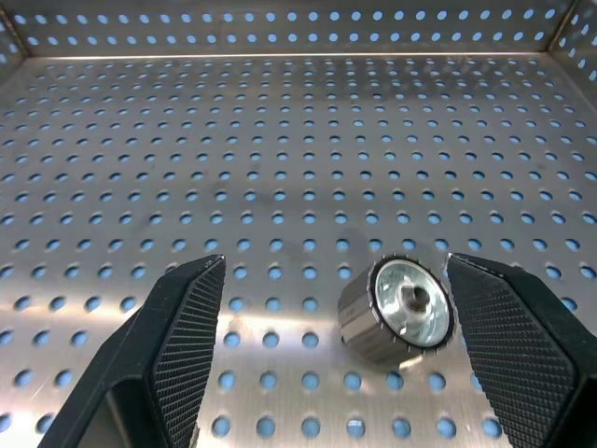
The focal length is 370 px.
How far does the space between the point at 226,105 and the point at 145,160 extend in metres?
0.08

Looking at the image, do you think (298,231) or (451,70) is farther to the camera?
(451,70)

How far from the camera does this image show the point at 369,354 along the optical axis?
0.560ft

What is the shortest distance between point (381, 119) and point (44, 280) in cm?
25.5

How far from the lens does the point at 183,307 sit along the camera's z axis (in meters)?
0.07

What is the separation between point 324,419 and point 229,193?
14.5 centimetres

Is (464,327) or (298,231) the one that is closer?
(464,327)

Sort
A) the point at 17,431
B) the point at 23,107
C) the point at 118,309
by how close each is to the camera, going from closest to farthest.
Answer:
the point at 17,431, the point at 118,309, the point at 23,107

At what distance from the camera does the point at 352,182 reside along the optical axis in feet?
0.82

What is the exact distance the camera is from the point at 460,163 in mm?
262

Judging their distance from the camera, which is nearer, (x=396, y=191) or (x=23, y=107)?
(x=396, y=191)

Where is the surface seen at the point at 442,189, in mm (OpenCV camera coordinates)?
(100, -23, 248)

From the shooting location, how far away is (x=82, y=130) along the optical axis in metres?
0.29

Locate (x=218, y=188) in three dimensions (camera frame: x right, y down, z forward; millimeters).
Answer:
(-50, -24, 247)

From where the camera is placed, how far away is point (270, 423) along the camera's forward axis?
0.539 feet

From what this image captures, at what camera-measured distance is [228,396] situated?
171 millimetres

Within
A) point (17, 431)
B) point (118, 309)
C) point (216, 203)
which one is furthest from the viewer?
point (216, 203)

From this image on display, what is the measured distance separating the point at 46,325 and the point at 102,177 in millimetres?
107

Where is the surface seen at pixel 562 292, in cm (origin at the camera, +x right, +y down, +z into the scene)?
(14.8, 3.8, 20.2)

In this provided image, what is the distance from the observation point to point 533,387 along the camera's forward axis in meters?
0.07

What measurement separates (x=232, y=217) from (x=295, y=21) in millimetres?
207

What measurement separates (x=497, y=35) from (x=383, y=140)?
6.85 inches

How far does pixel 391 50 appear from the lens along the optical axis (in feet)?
1.13
